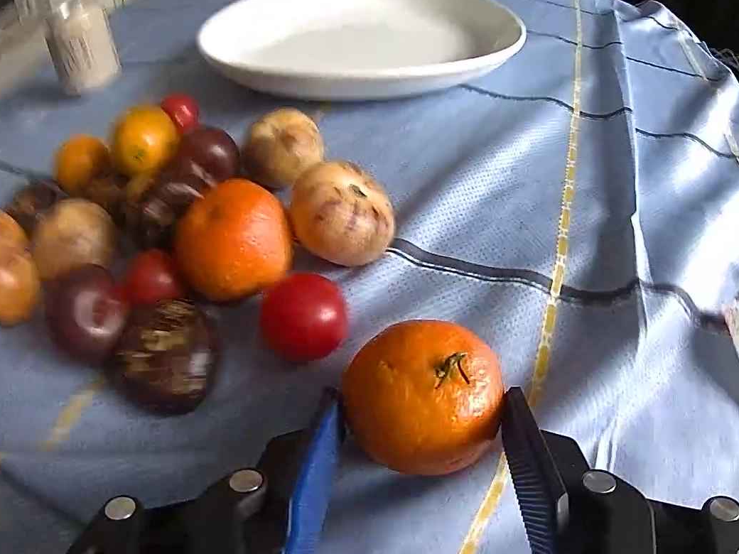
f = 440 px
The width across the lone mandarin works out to 1.7 inches.
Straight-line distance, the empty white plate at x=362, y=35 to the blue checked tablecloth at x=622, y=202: 10.2 inches.
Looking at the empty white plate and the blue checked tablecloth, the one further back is the empty white plate.
